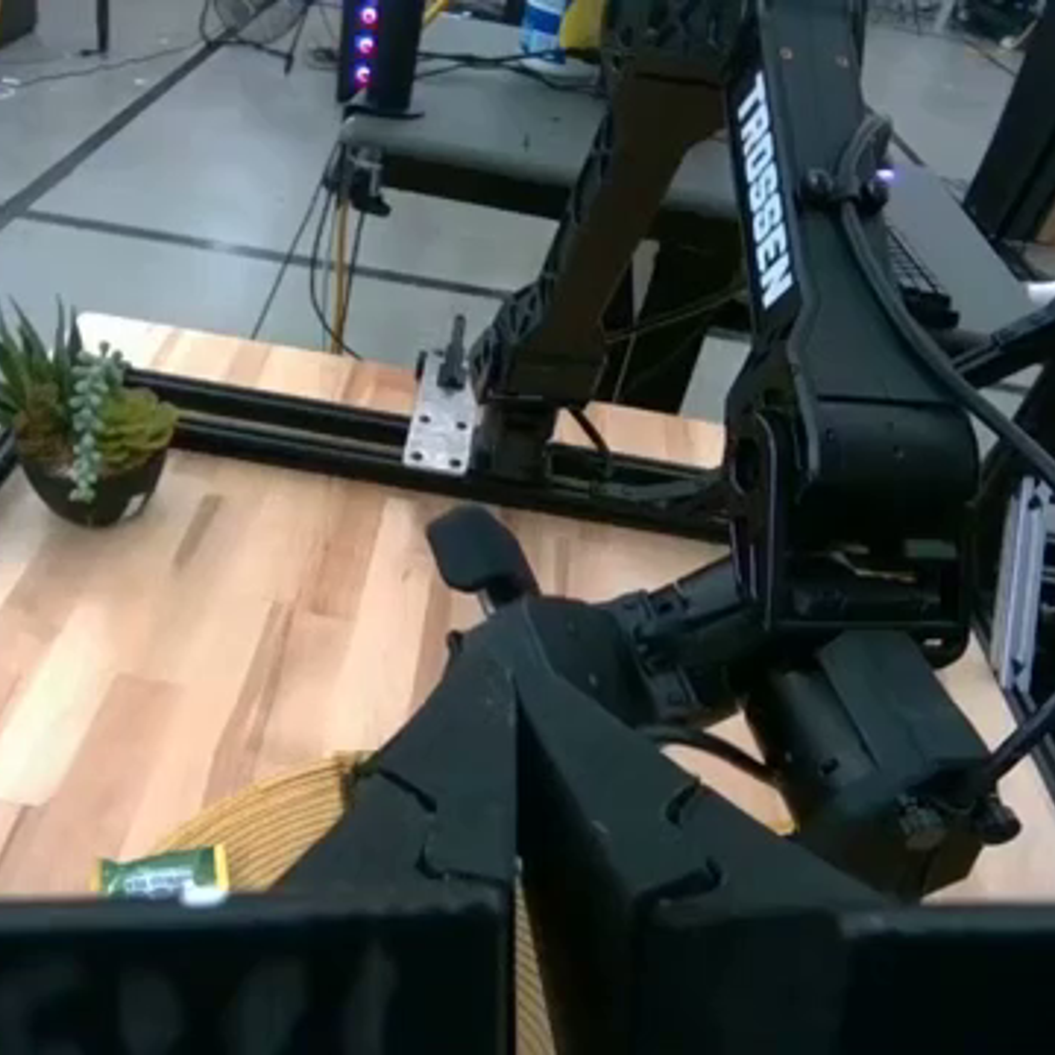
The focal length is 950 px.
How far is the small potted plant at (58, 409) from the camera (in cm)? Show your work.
True span ≈ 9.0 cm
Edge pixels: (18, 453), (113, 353)
Span in the image = √((113 - 18)² + (453 - 353)²) = 138 px
Distance from the camera = focal length · true span / span in the image = 950 · 9.0 / 138 = 62.0 cm
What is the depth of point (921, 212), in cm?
117.0
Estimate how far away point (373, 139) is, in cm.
95.6
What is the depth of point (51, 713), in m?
0.54
